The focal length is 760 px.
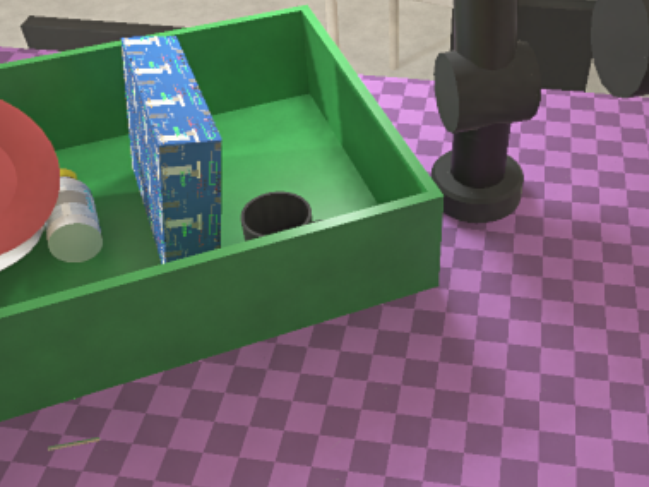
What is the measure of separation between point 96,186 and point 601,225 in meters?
0.584

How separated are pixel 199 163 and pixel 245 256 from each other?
0.363 ft

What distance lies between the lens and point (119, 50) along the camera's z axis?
0.931 metres

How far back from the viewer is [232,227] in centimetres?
86.1

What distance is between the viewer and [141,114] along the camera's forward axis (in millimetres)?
777

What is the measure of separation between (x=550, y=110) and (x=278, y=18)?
1.204ft

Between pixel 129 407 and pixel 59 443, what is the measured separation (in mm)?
64

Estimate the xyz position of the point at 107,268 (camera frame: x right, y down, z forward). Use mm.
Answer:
(-227, 27, 826)

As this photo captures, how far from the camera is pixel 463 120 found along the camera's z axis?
75.7 cm

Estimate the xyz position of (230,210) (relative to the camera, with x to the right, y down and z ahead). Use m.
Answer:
(-0.106, -0.037, 0.883)

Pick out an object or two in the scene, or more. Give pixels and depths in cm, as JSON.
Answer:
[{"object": "box", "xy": [173, 148], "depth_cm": 70.2}, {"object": "bottle", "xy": [74, 222], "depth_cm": 80.4}]

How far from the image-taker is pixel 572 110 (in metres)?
0.992

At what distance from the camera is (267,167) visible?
93.7 cm

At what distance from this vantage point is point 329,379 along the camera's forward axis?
2.301ft

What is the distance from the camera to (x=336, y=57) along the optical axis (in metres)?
0.884
